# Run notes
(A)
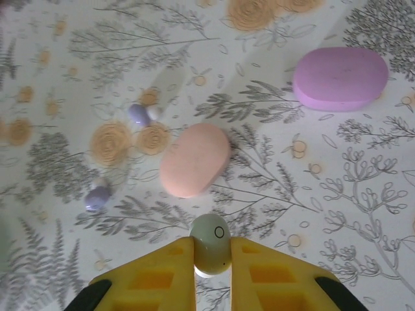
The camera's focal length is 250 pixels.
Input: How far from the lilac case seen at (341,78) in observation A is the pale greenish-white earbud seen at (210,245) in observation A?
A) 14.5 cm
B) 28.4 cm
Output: A) 14.5 cm
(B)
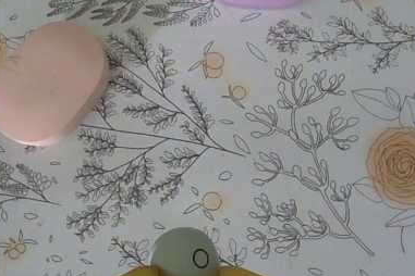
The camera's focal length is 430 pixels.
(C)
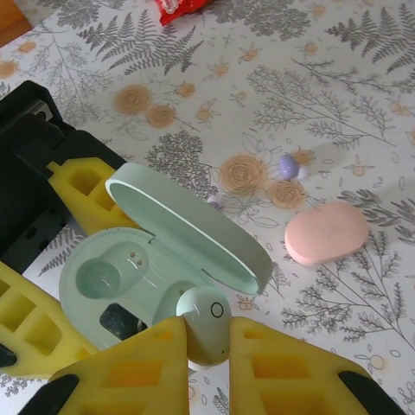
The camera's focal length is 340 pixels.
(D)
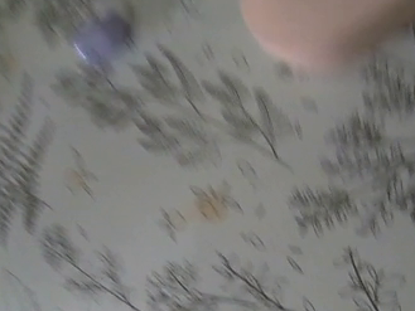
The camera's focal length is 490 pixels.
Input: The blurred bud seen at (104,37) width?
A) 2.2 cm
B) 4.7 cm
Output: A) 2.2 cm
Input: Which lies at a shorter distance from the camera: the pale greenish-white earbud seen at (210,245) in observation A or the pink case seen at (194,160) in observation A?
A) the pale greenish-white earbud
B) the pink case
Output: A) the pale greenish-white earbud
